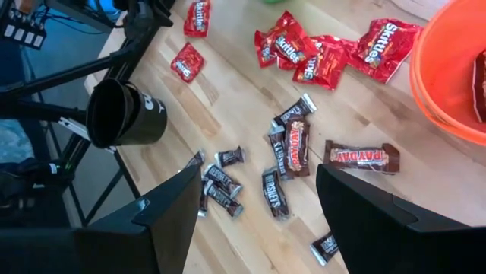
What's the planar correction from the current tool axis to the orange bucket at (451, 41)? Right 8.5 in, up 2.3 in.
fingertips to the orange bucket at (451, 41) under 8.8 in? No.
